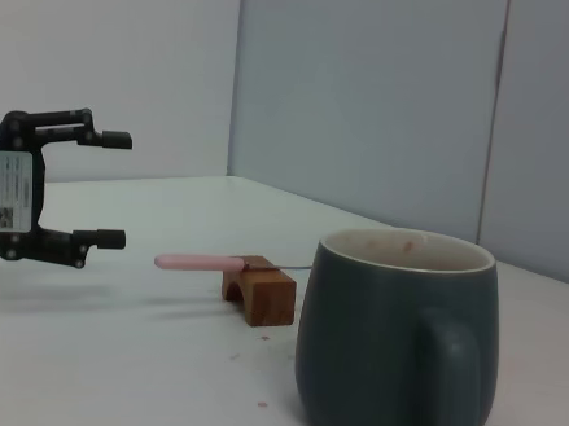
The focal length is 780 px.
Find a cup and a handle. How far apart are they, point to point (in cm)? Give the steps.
Cup: at (398, 329), depth ≈ 32.1 cm
Handle: at (450, 377), depth ≈ 29.5 cm
Gap in the image plane ≈ 1.8 cm
Depth gap = 32.1 − 29.5 = 2.6 cm
Total distance = √(gap in the image plane² + depth gap²) = √(1.8² + 2.6²) = 3.2 cm
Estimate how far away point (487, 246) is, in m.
0.716
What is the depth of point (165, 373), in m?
0.418
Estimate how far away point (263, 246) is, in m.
0.693
